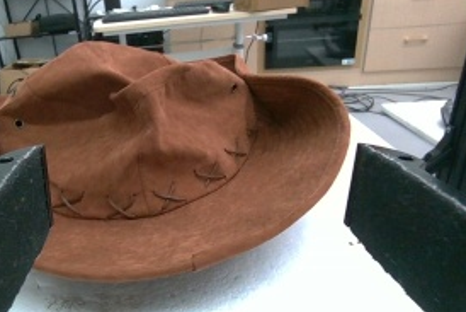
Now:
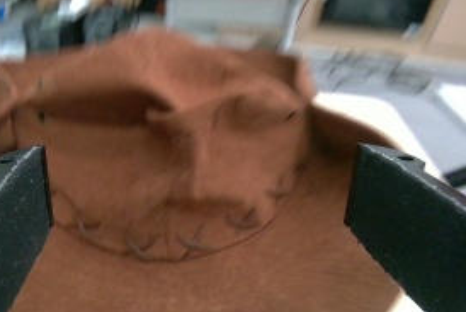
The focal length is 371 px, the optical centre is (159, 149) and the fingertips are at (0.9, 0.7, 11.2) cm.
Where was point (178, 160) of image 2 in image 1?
[142, 125]
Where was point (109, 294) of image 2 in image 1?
[99, 241]
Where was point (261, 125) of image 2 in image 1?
[210, 95]
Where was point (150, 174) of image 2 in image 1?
[120, 144]
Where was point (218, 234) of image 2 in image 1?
[189, 187]
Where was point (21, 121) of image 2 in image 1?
[0, 131]
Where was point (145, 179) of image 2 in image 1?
[116, 148]
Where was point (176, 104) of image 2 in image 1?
[132, 80]
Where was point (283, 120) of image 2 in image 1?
[228, 90]
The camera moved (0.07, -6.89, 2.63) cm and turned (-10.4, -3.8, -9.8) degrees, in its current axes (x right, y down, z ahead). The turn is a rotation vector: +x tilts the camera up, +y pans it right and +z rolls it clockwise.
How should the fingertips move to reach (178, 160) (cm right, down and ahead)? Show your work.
Same point in image 1: (142, 125)
Lens distortion: small
With the camera's turn undone = (142, 125) rotated by (10.4, 3.8, 9.8) degrees = (177, 56)
Parallax in y = 56 - 160 = -104 px
Pixels from centre = 56 - 149 = -93 px
Depth = (focal length * move down - pixels from centre * move ahead) / parallax = (371 * (-6.89) - (-93) * 2.63) / (-104) = (-2556.19 - (-244.59)) / (-104) = -2311.6 / (-104) = 22.2 cm
Right of the camera = (x - centre x) * depth / focal length = (178 - 159) * 22.2 / 371 = 1.1 cm
Down from the camera = (y - centre y) * depth / focal length = (160 - 149) * 22.2 / 371 = 0.7 cm
Offset = (right, down, depth) - fingertips = (1.1, 0.7, 22.2) - (0.9, 0.7, 11.2) = (0.2, 0.0, 11.0) cm
Between the fingers? no
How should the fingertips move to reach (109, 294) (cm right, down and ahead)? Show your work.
Same point in image 1: (99, 241)
Lens distortion: small
With the camera's turn undone = (99, 241) rotated by (10.4, 3.8, 9.8) degrees = (117, 163)
Parallax in y = 163 - 294 = -131 px
Pixels from centre = 163 - 149 = 14 px
Depth = (focal length * move down - pixels from centre * move ahead) / parallax = (371 * (-6.89) - 14 * 2.63) / (-131) = (-2556.19 - 36.82) / (-131) = -2593.01 / (-131) = 19.8 cm
Right of the camera = (x - centre x) * depth / focal length = (109 - 159) * 19.8 / 371 = -2.7 cm
Down from the camera = (y - centre y) * depth / focal length = (294 - 149) * 19.8 / 371 = 7.7 cm
Offset = (right, down, depth) - fingertips = (-2.7, 7.7, 19.8) - (0.9, 0.7, 11.2) = (-3.6, 7.0, 8.6) cm
Between the fingers? no
